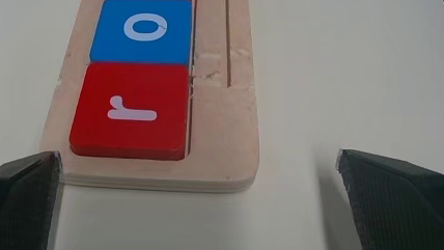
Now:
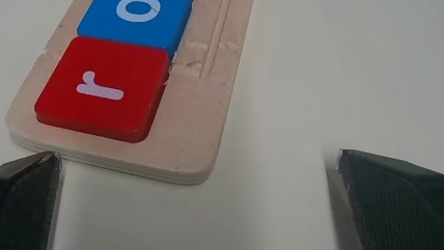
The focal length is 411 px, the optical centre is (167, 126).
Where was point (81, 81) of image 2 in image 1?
[110, 107]
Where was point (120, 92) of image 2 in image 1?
[153, 113]
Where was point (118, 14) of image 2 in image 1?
[127, 35]
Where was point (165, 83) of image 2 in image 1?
[191, 97]
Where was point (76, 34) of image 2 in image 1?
[89, 61]
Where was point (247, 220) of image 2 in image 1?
[299, 216]
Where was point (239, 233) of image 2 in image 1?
[295, 230]
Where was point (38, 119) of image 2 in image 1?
[75, 152]
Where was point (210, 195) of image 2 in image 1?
[258, 199]
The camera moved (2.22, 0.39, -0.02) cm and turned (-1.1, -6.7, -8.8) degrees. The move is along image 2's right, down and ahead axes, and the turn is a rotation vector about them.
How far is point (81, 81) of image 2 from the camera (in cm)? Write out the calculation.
In image 1: (110, 107)
Lens distortion: small
With the camera's turn undone = (110, 107) rotated by (1.1, 6.7, 8.8) degrees = (162, 95)
Parallax in x = 162 - 81 = 81 px
Pixels from centre = 162 - 167 = -5 px
Depth = (focal length · move right - pixels from centre · move ahead) / parallax = (411 · 2.22 - (-5) · (-0.02)) / 81 = (912.42 - 0.1) / 81 = 912.32 / 81 = 11.3 cm
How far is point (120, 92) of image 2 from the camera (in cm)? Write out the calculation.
In image 1: (153, 113)
Lens distortion: small
With the camera's turn undone = (153, 113) rotated by (1.1, 6.7, 8.8) degrees = (204, 107)
Parallax in x = 204 - 120 = 84 px
Pixels from centre = 204 - 167 = 37 px
Depth = (focal length · move right - pixels from centre · move ahead) / parallax = (411 · 2.22 - 37 · (-0.02)) / 84 = (912.42 - (-0.74)) / 84 = 913.16 / 84 = 10.9 cm
